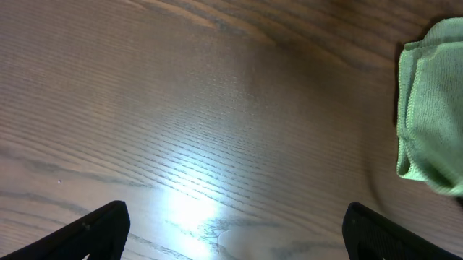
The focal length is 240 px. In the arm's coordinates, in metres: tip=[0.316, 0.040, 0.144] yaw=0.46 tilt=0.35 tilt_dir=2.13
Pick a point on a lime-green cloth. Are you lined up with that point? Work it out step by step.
Lime-green cloth: at (430, 118)
Spot straight below the gripper: (237, 146)
Offset right in the image ~ 0.190 m
Offset up in the image ~ 0.033 m
Image right, in the arm's axes = (cos(yaw), sin(yaw)) = (cos(0.46), sin(0.46)) = (0.896, 0.444)
Image up, in the arm's axes = (-sin(yaw), cos(yaw)) = (-0.444, 0.896)
Move = offset right * image right + offset up * image up = 0.190 * (0.896, 0.444) + 0.033 * (-0.444, 0.896) = (0.156, 0.114) m
New position = tip + move = (0.316, 0.040) + (0.156, 0.114) = (0.472, 0.154) m
Distance to move = sqrt(0.156**2 + 0.114**2) = 0.193 m
Lined up (within 0.02 m)? 0.193 >= 0.02, so no
